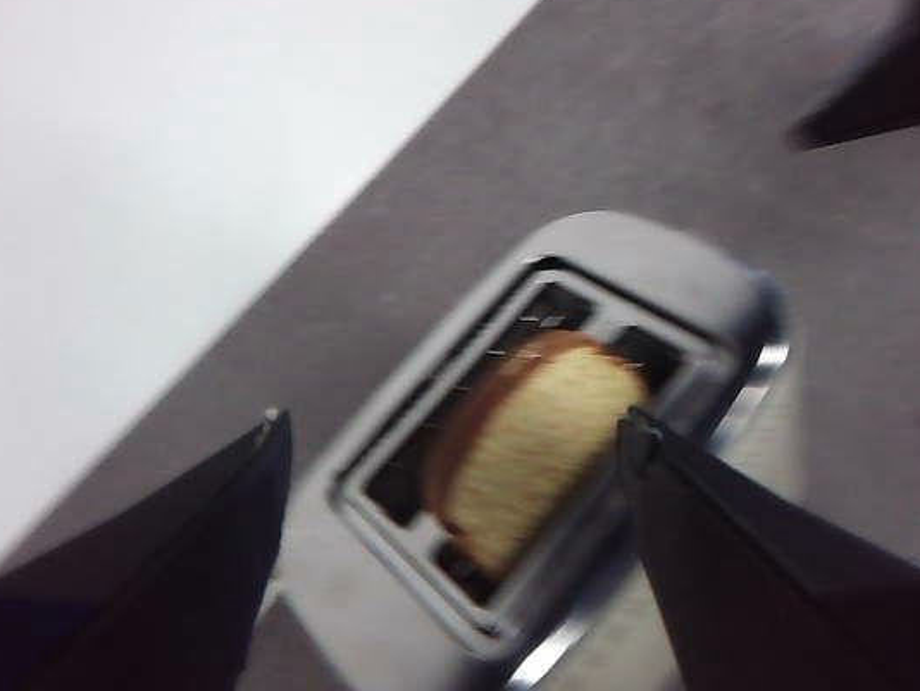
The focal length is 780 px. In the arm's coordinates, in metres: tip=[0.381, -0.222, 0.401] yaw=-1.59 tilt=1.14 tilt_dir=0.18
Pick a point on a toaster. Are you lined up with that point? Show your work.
Toaster: at (596, 517)
Going straight down, the gripper lands: below the picture
Offset right in the picture ≈ -0.020 m
Offset up in the picture ≈ 0.076 m
Picture right, in the arm's axes = (cos(yaw), sin(yaw)) = (cos(-1.59), sin(-1.59)) = (-0.019, -1.000)
Picture up, in the arm's axes = (-sin(yaw), cos(yaw)) = (1.000, -0.019)
Move = offset right × picture right + offset up × picture up = -0.020 × (-0.019, -1.000) + 0.076 × (1.000, -0.019) = (0.076, 0.019) m
Goal = tip + move = (0.381, -0.222) + (0.076, 0.019) = (0.457, -0.203) m
Distance to move = √(0.076² + 0.019²) = 0.078 m
Lined up (within 0.02 m)? 0.078 ≥ 0.02, so no
